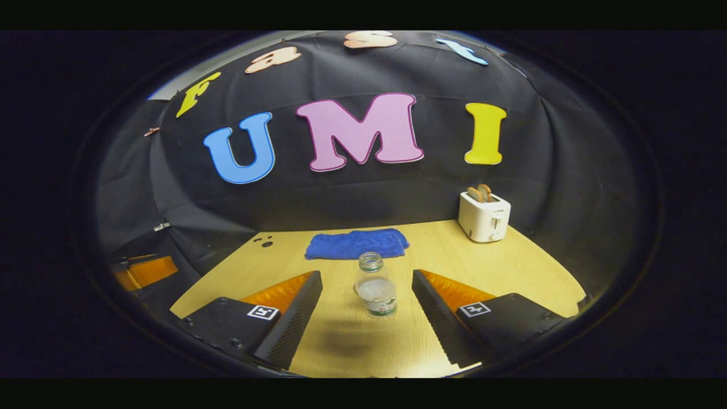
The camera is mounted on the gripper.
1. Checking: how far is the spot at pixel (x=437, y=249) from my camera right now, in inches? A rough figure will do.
23 inches.
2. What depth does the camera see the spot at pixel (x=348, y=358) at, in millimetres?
261 millimetres.
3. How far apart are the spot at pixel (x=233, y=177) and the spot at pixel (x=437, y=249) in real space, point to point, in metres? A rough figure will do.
0.87 metres.
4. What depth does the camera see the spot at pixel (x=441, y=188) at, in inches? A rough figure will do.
26 inches.
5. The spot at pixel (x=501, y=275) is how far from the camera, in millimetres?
384 millimetres.
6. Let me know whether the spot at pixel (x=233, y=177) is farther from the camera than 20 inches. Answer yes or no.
Yes.
